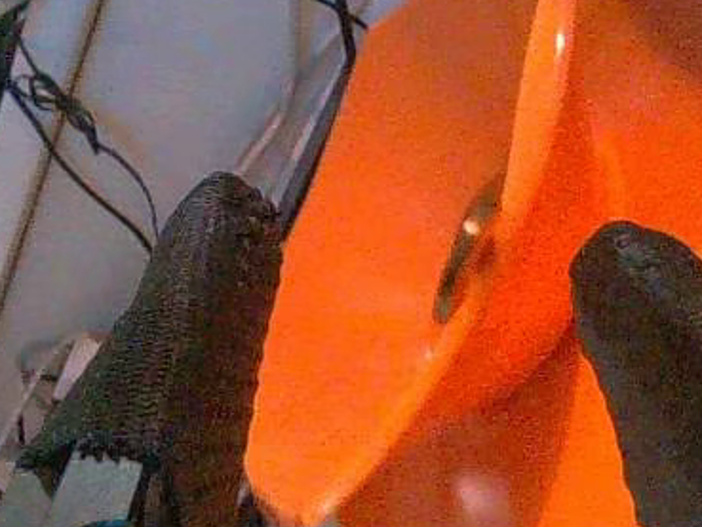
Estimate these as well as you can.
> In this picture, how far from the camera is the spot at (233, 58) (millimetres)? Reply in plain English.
The range from the camera to the spot at (233, 58) is 526 mm.
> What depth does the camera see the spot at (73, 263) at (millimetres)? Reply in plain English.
The camera is separated from the spot at (73, 263) by 627 mm.
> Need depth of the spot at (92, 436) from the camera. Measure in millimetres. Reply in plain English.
Looking through the camera, the spot at (92, 436) is about 65 mm away.
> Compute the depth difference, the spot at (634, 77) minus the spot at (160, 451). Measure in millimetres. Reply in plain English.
The spot at (634, 77) is farther from the camera than the spot at (160, 451) by 165 mm.
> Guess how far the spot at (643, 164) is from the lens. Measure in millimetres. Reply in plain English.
The camera sees the spot at (643, 164) at a depth of 212 mm.
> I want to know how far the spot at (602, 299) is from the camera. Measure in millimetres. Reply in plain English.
Looking through the camera, the spot at (602, 299) is about 95 mm away.
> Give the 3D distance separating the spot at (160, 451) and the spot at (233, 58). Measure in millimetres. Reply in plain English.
Between the spot at (160, 451) and the spot at (233, 58), the distance is 493 mm.
